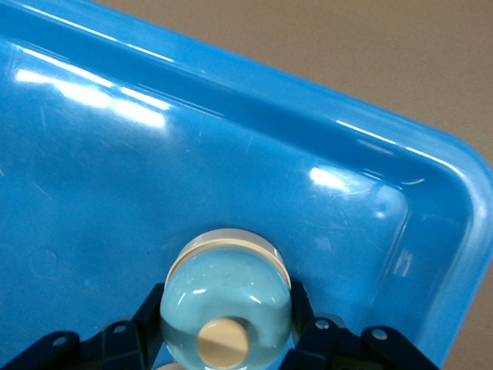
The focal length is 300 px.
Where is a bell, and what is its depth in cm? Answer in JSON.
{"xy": [225, 301], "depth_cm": 11.6}
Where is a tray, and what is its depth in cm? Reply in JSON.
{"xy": [431, 201], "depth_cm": 13.6}
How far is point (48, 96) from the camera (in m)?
0.157
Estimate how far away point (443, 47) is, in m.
0.146
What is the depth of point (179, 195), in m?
0.156
